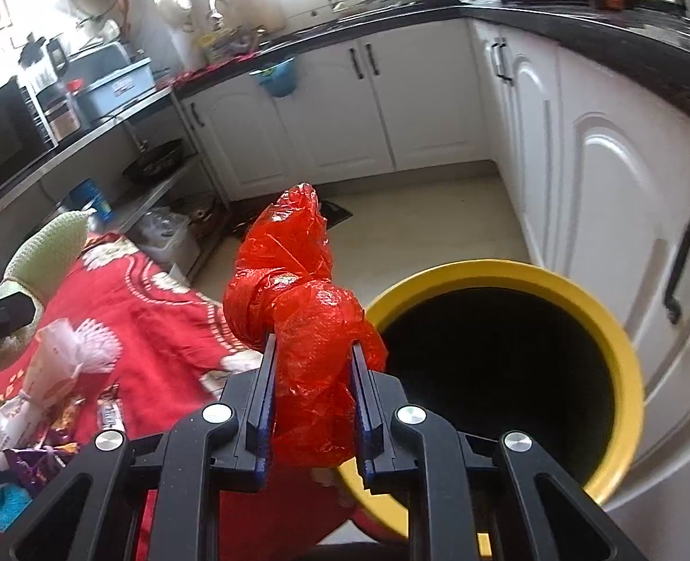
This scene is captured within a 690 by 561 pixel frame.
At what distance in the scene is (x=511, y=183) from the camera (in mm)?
1041

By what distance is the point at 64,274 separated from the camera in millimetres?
173

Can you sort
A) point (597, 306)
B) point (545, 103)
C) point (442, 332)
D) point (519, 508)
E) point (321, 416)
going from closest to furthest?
point (519, 508) < point (321, 416) < point (597, 306) < point (442, 332) < point (545, 103)

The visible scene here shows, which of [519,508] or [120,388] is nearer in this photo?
[519,508]

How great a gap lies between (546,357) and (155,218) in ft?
4.407

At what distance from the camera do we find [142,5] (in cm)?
119.5

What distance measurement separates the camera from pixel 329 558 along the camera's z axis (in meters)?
0.231

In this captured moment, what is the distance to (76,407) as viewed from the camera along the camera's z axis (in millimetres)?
256

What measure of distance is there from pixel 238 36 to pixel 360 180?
3.313 ft

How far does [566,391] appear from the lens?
0.318 m

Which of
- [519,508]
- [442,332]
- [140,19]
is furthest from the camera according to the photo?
[140,19]

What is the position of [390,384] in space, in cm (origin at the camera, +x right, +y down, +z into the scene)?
(1.3, 2.9, 9.5)

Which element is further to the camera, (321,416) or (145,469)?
(321,416)

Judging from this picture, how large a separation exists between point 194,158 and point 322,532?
5.189 ft

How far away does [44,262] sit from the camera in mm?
158

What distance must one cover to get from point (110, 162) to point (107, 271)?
129.9 centimetres

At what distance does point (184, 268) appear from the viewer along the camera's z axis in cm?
134.2

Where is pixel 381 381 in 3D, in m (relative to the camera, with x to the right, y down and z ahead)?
(0.010, 0.028, 0.096)

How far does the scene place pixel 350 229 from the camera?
141.8 cm

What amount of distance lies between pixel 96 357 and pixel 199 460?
320 millimetres

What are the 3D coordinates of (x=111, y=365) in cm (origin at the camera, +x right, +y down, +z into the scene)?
(-23.8, 9.3, 30.1)

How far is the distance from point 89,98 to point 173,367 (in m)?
1.260

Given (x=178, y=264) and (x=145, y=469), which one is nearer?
(x=145, y=469)
